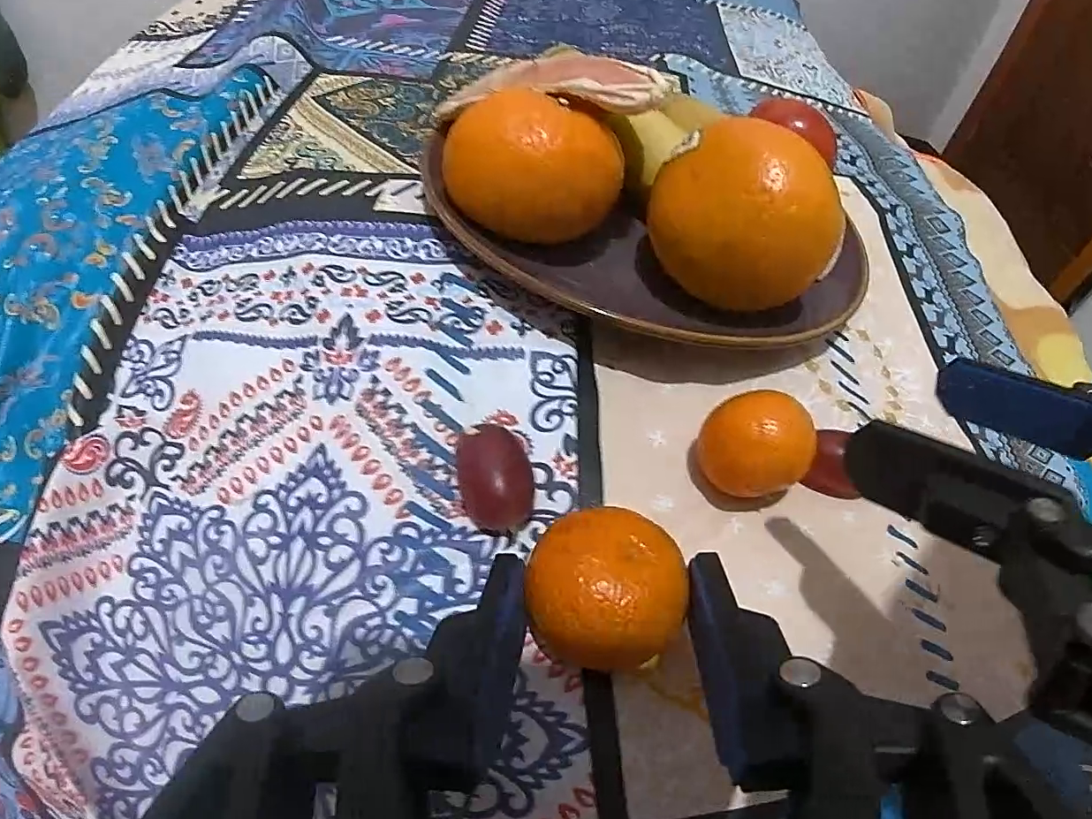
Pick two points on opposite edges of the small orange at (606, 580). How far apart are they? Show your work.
Actual size: about 3.5 cm
Endpoints: (606, 507), (606, 670)
Size in pixels = 670 - 507 = 163 px
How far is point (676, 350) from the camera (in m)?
0.179
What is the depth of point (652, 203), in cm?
16.8
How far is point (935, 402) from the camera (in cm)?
20.5
